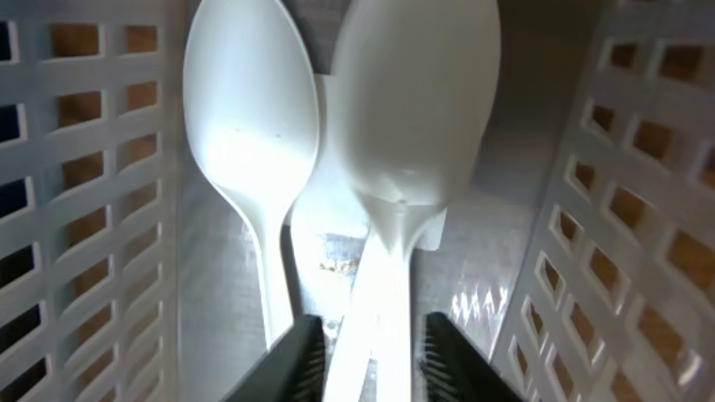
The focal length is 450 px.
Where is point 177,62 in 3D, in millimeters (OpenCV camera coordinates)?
(-48, -37, 118)

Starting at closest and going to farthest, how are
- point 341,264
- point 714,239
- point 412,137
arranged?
1. point 714,239
2. point 412,137
3. point 341,264

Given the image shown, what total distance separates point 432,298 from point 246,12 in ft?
0.32

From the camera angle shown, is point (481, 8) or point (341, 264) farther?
point (341, 264)

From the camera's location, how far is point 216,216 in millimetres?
135

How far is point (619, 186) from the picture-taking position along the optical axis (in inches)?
3.36

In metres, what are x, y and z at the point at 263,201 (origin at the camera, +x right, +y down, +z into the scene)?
(-0.028, 0.000, 0.132)

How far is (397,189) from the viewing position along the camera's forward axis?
119 mm

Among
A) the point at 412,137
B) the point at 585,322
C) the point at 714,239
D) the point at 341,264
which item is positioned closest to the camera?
the point at 714,239

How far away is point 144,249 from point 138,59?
5.2 centimetres

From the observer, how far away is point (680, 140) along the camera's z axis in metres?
0.07

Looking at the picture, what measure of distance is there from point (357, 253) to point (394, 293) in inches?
0.67

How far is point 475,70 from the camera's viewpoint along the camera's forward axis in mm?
107

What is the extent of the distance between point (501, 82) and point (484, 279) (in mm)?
58

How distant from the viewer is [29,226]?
84mm

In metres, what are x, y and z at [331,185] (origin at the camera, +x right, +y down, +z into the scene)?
(-0.007, -0.005, 0.127)

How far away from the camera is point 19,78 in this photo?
7.5cm

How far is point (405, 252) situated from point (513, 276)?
3.3 centimetres

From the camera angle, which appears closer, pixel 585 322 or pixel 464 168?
pixel 585 322

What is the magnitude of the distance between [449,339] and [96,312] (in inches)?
3.41

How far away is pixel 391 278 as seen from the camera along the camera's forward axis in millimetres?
135

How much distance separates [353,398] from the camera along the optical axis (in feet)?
0.50

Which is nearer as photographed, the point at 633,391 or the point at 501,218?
the point at 633,391
